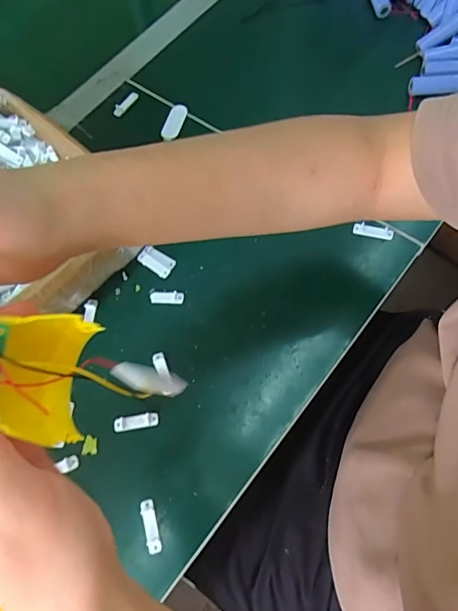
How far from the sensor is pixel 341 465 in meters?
0.413

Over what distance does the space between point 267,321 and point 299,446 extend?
14.0 cm

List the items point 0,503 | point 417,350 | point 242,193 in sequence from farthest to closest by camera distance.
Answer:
1. point 417,350
2. point 242,193
3. point 0,503

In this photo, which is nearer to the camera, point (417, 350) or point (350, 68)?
point (417, 350)

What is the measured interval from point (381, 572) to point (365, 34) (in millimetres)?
607

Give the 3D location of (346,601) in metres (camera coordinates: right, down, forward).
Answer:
(0.102, 0.255, 0.384)

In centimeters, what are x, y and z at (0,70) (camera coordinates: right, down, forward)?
(-70.0, -72.2, 136.9)

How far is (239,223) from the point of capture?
0.882ft

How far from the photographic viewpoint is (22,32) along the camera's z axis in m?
1.250

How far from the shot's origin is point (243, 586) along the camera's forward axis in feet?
1.418

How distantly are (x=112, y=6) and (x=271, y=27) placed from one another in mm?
768

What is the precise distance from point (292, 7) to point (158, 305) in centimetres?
43.8

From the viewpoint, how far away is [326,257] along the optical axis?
447 mm

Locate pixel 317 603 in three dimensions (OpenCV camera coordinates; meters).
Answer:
(0.079, 0.266, 0.397)

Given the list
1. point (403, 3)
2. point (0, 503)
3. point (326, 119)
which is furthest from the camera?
point (403, 3)

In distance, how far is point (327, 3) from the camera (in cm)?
58.3

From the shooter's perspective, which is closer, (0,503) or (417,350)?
(0,503)

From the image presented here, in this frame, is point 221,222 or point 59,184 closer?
point 59,184

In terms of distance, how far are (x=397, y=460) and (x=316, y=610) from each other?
161 millimetres

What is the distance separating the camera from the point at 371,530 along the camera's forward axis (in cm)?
37.0

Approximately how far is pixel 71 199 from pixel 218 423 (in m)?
0.249

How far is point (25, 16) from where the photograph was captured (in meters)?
1.204

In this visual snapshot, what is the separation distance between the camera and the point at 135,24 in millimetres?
1189
